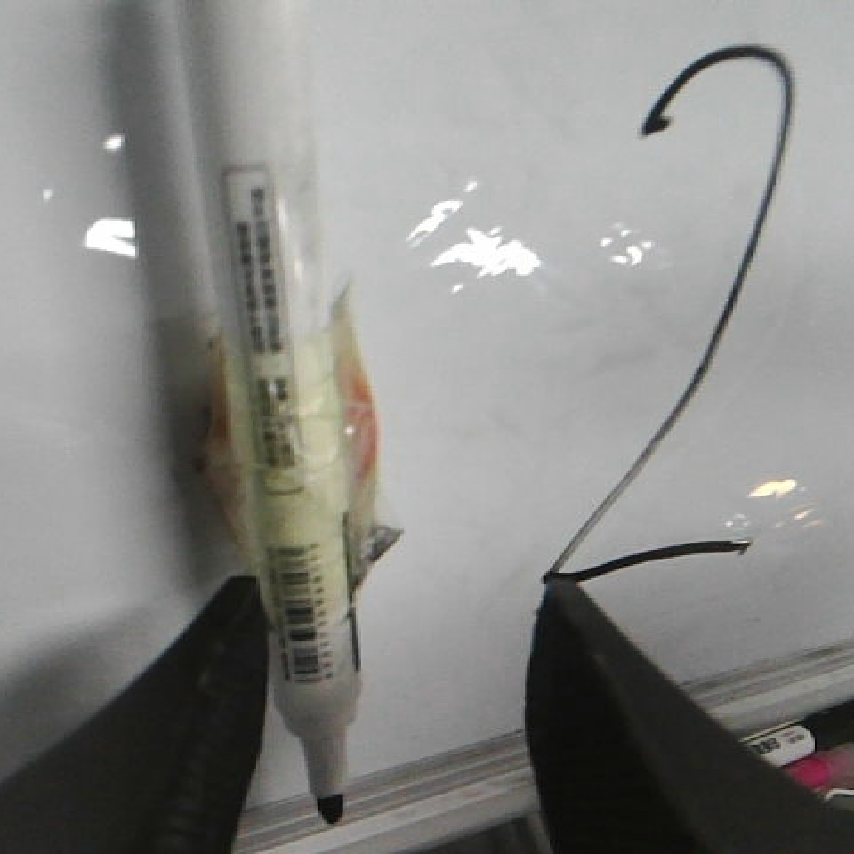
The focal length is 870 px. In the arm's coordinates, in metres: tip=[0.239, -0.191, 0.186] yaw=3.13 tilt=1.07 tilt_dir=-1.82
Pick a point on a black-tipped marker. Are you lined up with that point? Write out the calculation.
Black-tipped marker: pixel (328, 805)
Going straight down, the gripper lands at: (331, 701)
Error right in the image ≈ 0.015 m
Error up in the image ≈ -0.005 m
Image right, in the arm's axes = (cos(yaw), sin(yaw)) = (cos(3.13), sin(3.13)) = (-1.000, 0.012)
Image up, in the arm's axes = (-sin(yaw), cos(yaw)) = (-0.012, -1.000)
Move = error right * image right + error up * image up = 0.015 * (-1.000, 0.012) + (-0.005) * (-0.012, -1.000) = (-0.015, 0.005) m
Goal = tip + move = (0.239, -0.191) + (-0.015, 0.005) = (0.224, -0.186) m
Distance to move = sqrt((-0.015)^2 + 0.005^2) = 0.016 m
Lined up (within 0.02 m)? 0.016 < 0.02, so yes
